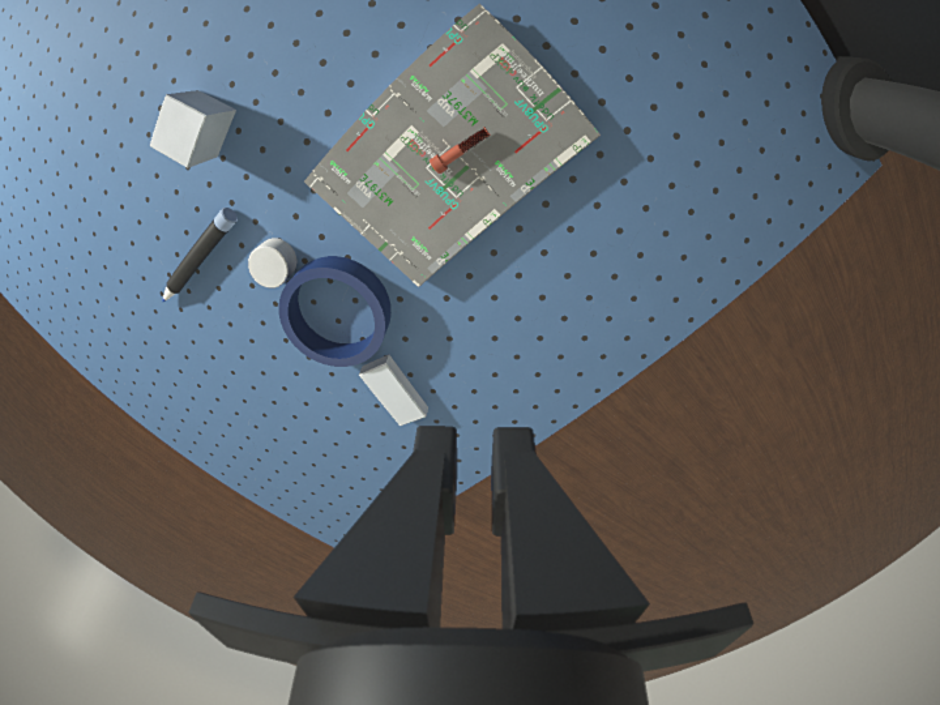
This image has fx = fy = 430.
In this wrist-cam shot, is the block at column 191, row 127 on the left or the right side of the fingers?

left

my fingertips and the bolt: how far apart? Measure in centimeters. Number only.

21

How much more must the gripper move forward for its fingers to be level with the cylinder? Measure in centimeters. Number only.

22

How far do I need to slide sideways to line up with the block at column 393, row 391? Measure in centimeters.

left by 8

Looking at the image, does the cylinder sit to the right of the end effector?

no

Give me the side offset to the roll of tape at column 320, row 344, measured from the fingertips. Measure in centimeters.

left by 14

